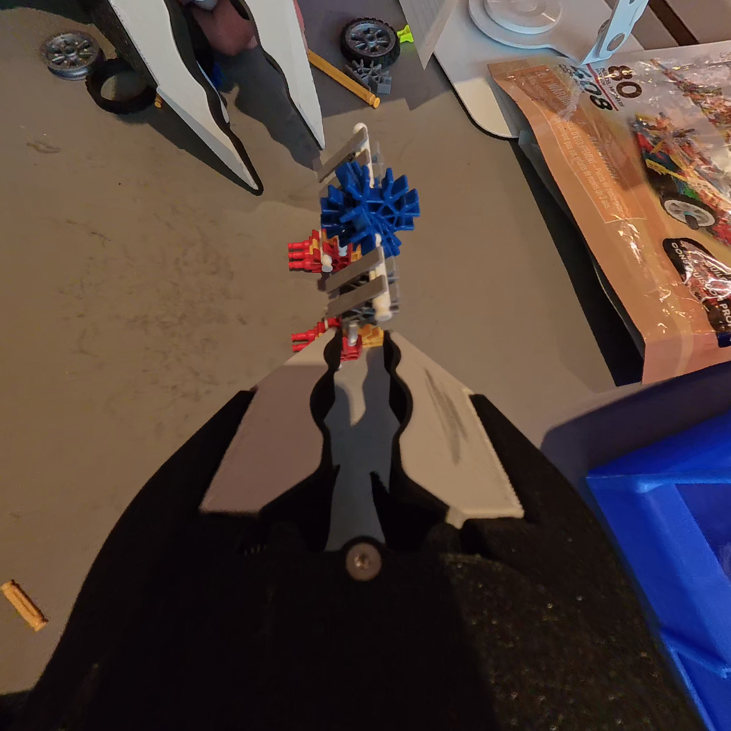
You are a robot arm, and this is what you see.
(1) Give me the range from the camera to the grey table at (118, 276). Give it in centimeters. Tell me briefly.
Solution: Roughly 17.9 centimeters.
(2) Would you say the blue bin at (672, 553) is behind the yellow rod at (344, 79), depth-wise, from the camera's view? True or false?
Solution: false
(3) How long would a straight line from the yellow rod at (344, 79) to the grey table at (118, 276) be? Give it in centimeters. Tell me briefly.
Solution: Around 20.6 centimeters.
(4) need distance the point at (110, 458) to the black tyre at (118, 91)
Give it in centimeters. Tell me briefly.
Solution: 25.0 centimeters
(5) What's the depth to the black tyre at (118, 91)? Give it in centimeters. Tell me briefly.
Solution: It's roughly 21.5 centimeters from the lens.
(6) What distance is there between the blue bin at (672, 553) and the point at (608, 517)? Give it in centimeters. Tell me briefly.
Solution: Just about 2.3 centimeters.
(7) how far away is the point at (420, 489) from the camera in this shot
Give it in centimeters. Tell me briefly.
Solution: Depth: 6.8 centimeters.
